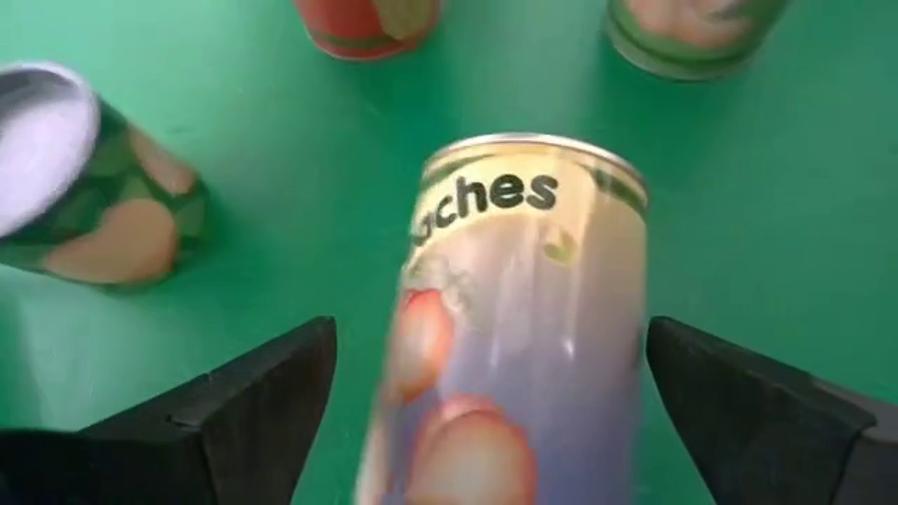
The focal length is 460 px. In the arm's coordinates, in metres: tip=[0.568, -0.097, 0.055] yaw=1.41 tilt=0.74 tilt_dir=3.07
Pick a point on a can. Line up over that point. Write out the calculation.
Can: pixel (519, 352)
Spot straight below the gripper: (495, 335)
Error right in the image ≈ 0.005 m
Error up in the image ≈ -0.006 m
Image right, in the arm's axes = (cos(yaw), sin(yaw)) = (cos(1.41), sin(1.41)) = (0.160, 0.987)
Image up, in the arm's axes = (-sin(yaw), cos(yaw)) = (-0.987, 0.160)
Move = error right · image right + error up · image up = 0.005 · (0.160, 0.987) + (-0.006) · (-0.987, 0.160) = (0.007, 0.004) m
Target = tip + move = (0.568, -0.097) + (0.007, 0.004) = (0.575, -0.093) m
Length of the move = √(0.007² + 0.004²) = 0.008 m
Lined up before moving (within 0.02 m)? 0.008 < 0.02, so yes
